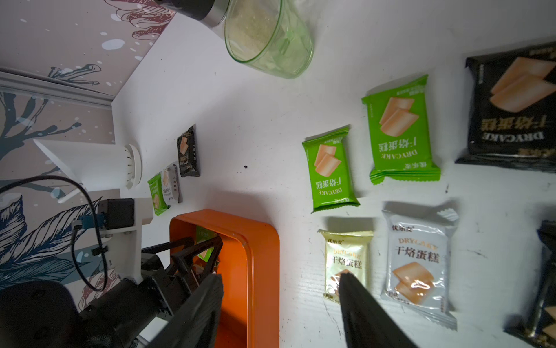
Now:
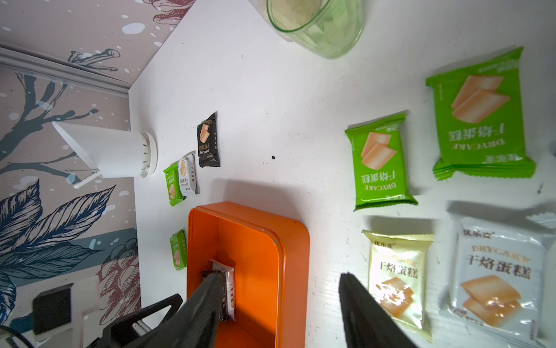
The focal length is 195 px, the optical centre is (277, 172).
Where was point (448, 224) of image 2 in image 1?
[384, 221]
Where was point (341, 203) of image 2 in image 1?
[303, 206]
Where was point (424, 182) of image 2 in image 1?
[365, 186]
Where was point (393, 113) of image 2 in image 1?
[340, 127]
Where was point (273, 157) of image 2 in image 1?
[245, 167]
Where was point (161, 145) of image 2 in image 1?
[144, 156]
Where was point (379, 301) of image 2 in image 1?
[333, 291]
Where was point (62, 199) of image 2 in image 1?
[47, 214]
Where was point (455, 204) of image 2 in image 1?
[388, 204]
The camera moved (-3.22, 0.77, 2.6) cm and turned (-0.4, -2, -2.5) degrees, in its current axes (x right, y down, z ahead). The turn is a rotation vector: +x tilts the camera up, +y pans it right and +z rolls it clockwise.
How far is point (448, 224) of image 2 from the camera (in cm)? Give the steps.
In image 1: (384, 221)
Lens distortion: small
Corrected for the turn = (384, 221) rotated by (0.4, 2, 2.5) degrees = (391, 225)
Shift in x = 391 − 448 = -57 px
Pixels from centre = 391 − 277 = 114 px
Depth = (focal length × move right − pixels from centre × move ahead) / shift = (195 × (-3.22) − 114 × 2.6) / (-57) = (-627.9 − 296.4) / (-57) = -924.3 / (-57) = 16.2 cm
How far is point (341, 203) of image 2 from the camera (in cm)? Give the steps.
In image 1: (303, 206)
Lens distortion: small
Corrected for the turn = (303, 206) rotated by (0.4, 2, 2.5) degrees = (308, 206)
Shift in x = 308 − 341 = -33 px
Pixels from centre = 308 − 277 = 31 px
Depth = (focal length × move right − pixels from centre × move ahead) / shift = (195 × (-3.22) − 31 × 2.6) / (-33) = (-627.9 − 80.6) / (-33) = -708.5 / (-33) = 21.5 cm
